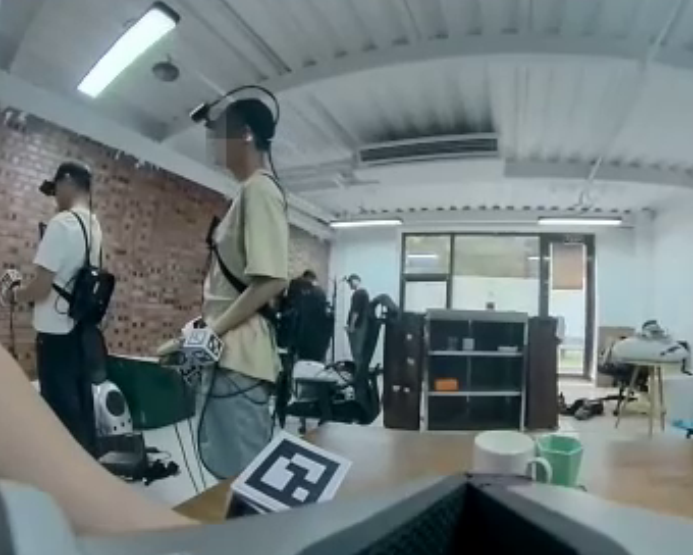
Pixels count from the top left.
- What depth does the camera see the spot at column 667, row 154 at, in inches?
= 80.5
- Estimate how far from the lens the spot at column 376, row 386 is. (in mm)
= 2135
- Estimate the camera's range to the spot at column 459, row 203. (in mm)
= 4246
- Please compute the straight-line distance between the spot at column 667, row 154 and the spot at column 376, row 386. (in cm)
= 381.4
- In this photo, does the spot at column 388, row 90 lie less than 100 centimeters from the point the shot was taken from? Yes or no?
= no
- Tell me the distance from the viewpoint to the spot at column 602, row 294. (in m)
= 3.244
